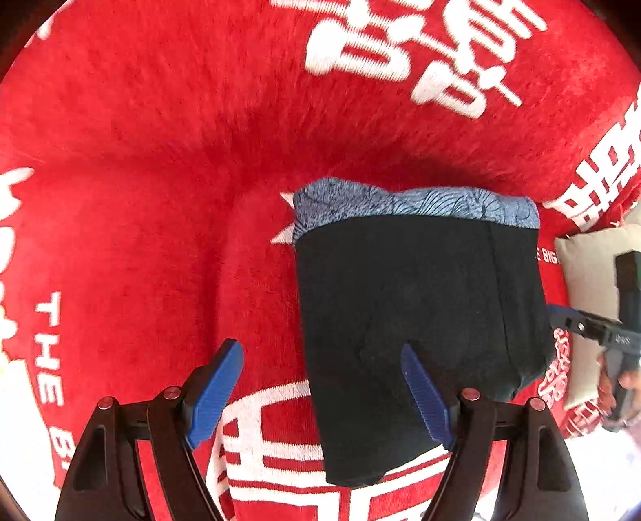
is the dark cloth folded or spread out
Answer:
It's folded into a compact, roughly rectangular shape.
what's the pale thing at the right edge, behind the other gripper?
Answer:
A cream cushion or pillow
Compute the depth of the spot at pixel <421, 323> in camera coordinates. Use cm.
Answer:
14.7
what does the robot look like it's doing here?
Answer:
It seems to be folding or handling a piece of dark fabric on a bed-like surface.
